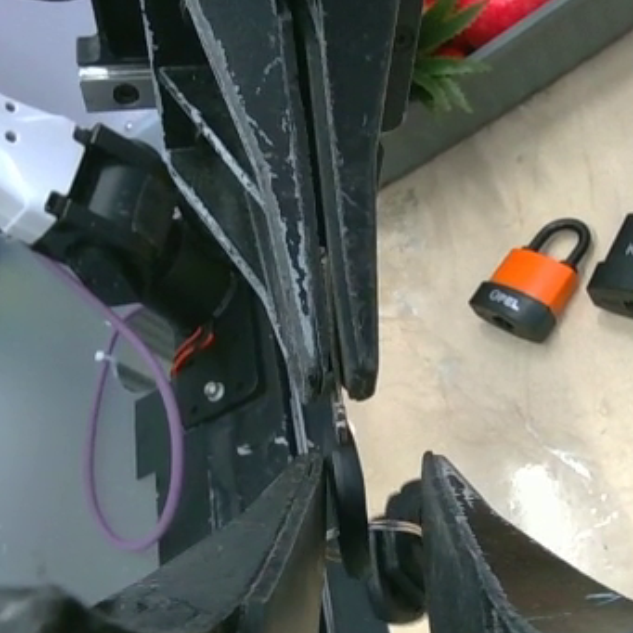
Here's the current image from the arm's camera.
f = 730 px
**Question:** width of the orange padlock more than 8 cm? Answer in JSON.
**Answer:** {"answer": false}

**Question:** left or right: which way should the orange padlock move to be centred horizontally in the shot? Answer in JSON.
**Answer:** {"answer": "left"}

